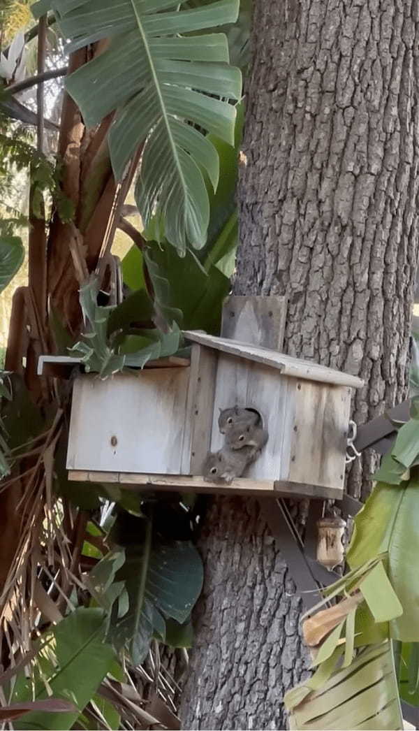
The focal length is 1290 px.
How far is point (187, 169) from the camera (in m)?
2.190
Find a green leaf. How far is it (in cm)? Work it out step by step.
Location: (156, 588)
Opposite edges: (134, 662), (170, 541)
Size in the image = sqrt((170 - 134)^2 + (662 - 541)^2) = 126 px
Real size: about 23.1 cm
Distance = focal length * real size / size in the image = 1290 * 23.1 / 126 = 236.5 cm
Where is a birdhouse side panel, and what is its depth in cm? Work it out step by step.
Location: (199, 409)
Opposite edges: (192, 474), (204, 346)
Size in the image = sqrt((204 - 192)^2 + (474 - 346)^2) = 129 px
Real size: about 21.3 cm
Distance = focal length * real size / size in the image = 1290 * 21.3 / 129 = 213.0 cm
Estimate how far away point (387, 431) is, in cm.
220.2
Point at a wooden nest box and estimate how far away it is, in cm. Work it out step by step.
Location: (187, 418)
Opposite edges: (70, 425), (349, 416)
Size in the image = sqrt((349 - 70)^2 + (425 - 416)^2) = 279 px
Real size: about 46.7 cm
Distance = focal length * real size / size in the image = 1290 * 46.7 / 279 = 215.9 cm
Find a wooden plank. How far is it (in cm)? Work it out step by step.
Location: (197, 485)
Opposite edges: (68, 474), (333, 493)
Size in the image = sqrt((333 - 68)^2 + (493 - 474)^2) = 266 px
Real size: about 44.0 cm
Distance = focal length * real size / size in the image = 1290 * 44.0 / 266 = 213.4 cm
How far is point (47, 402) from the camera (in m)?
2.631
